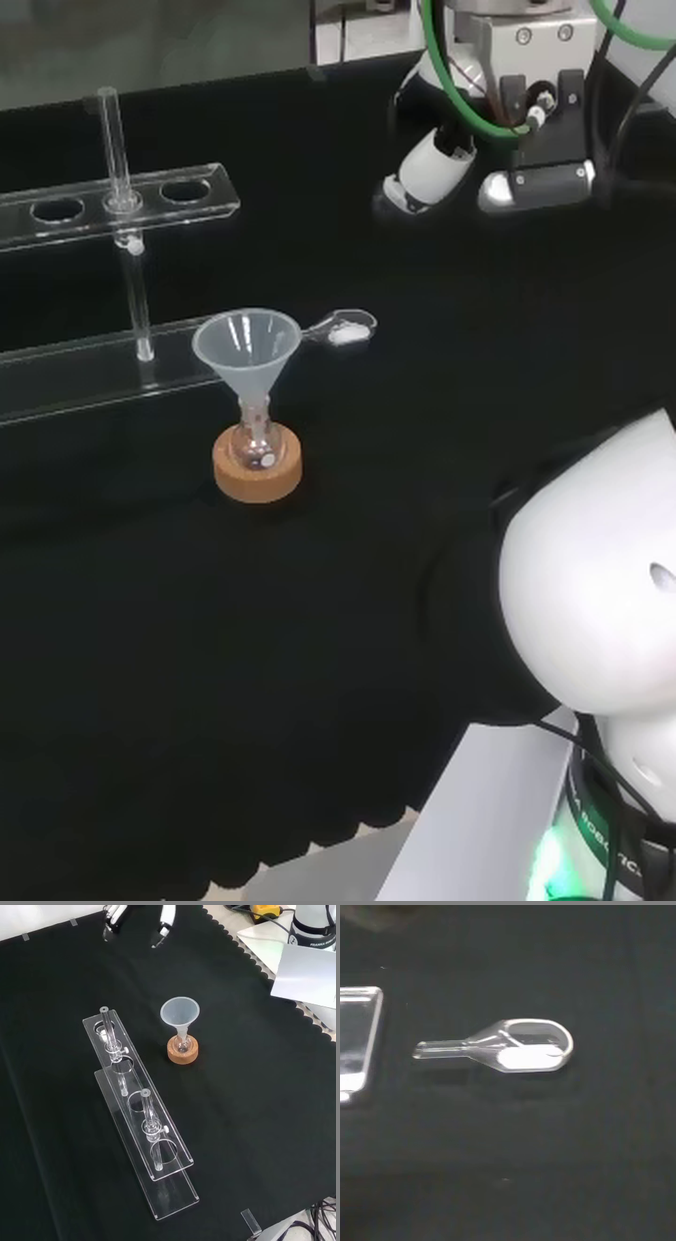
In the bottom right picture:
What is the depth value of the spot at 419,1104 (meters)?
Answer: 0.397 meters
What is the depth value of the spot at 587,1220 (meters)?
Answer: 0.336 meters
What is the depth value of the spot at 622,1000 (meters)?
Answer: 0.440 meters
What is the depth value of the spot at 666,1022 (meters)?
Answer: 0.423 meters
